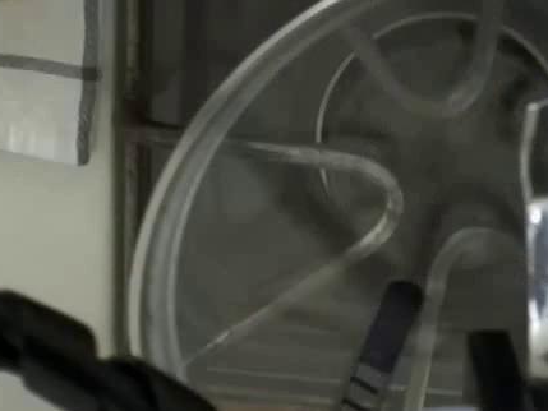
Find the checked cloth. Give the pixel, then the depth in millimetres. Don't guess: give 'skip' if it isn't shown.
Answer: (24, 105), 318 millimetres
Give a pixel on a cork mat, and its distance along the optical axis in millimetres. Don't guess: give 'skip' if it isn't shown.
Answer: skip
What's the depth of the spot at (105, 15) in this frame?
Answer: About 308 millimetres.
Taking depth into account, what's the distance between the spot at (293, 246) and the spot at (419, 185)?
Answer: About 49 millimetres.
